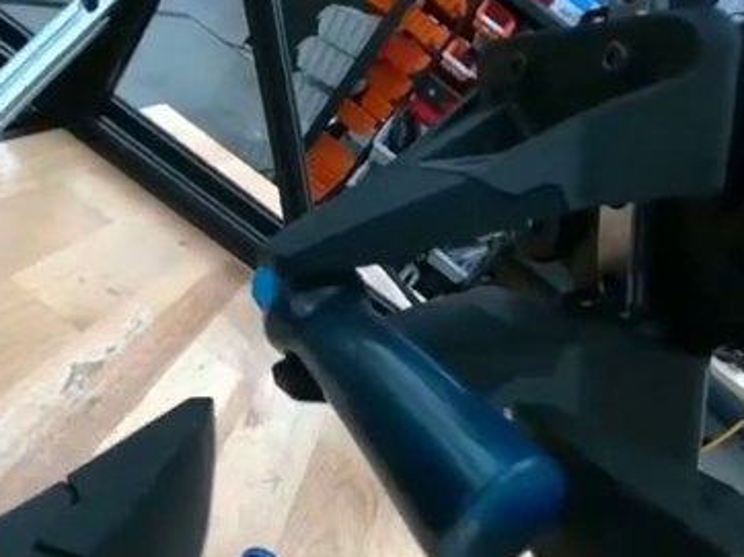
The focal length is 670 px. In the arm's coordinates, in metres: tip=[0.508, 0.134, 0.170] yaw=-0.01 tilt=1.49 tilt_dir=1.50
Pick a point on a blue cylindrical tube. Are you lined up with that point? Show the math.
Blue cylindrical tube: pixel (424, 422)
Where the gripper would land if it went straight down: (357, 422)
Error right in the image ~ -0.003 m
Error up in the image ~ -0.019 m
Image right, in the arm's axes = (cos(yaw), sin(yaw)) = (cos(-0.01), sin(-0.01)) = (1.000, -0.010)
Image up, in the arm's axes = (-sin(yaw), cos(yaw)) = (0.010, 1.000)
Move = error right * image right + error up * image up = -0.003 * (1.000, -0.010) + (-0.019) * (0.010, 1.000) = (-0.003, -0.019) m
Target = tip + move = (0.508, 0.134) + (-0.003, -0.019) = (0.505, 0.115) m
Distance to move = sqrt((-0.003)**2 + (-0.019)**2) = 0.019 m
Lined up (within 0.02 m)? 0.019 < 0.02, so yes
